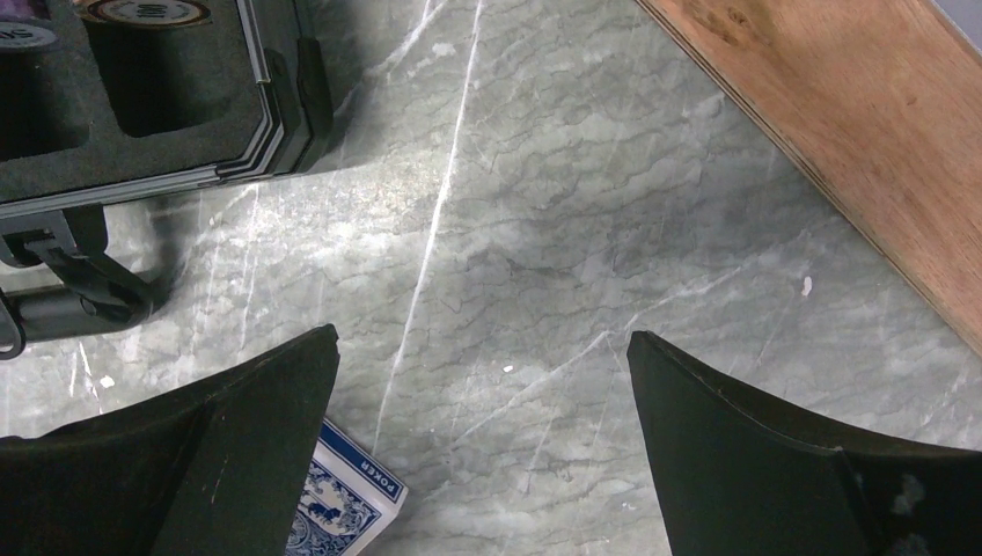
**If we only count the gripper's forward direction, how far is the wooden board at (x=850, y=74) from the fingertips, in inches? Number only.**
3.4

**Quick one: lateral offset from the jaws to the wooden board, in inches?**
right 5.1

